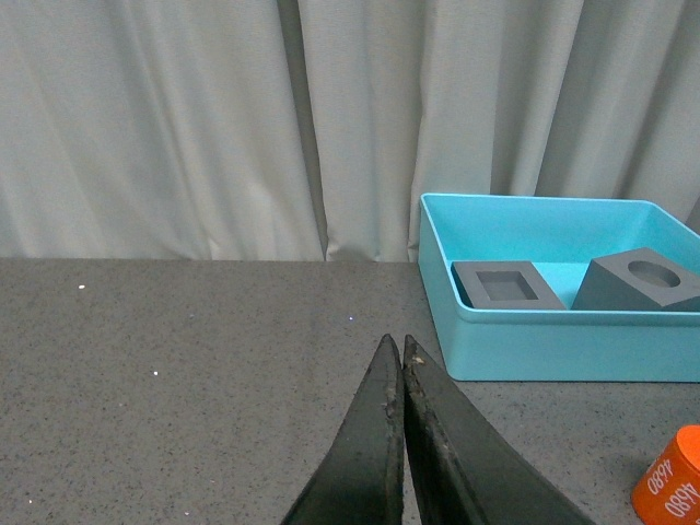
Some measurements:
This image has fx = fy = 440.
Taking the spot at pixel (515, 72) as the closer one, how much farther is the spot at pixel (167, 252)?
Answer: roughly 102 mm
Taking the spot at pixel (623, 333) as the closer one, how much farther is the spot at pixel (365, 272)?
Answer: roughly 207 mm
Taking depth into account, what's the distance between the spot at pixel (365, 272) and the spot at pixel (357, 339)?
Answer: roughly 135 mm
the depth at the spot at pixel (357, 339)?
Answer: roughly 493 mm
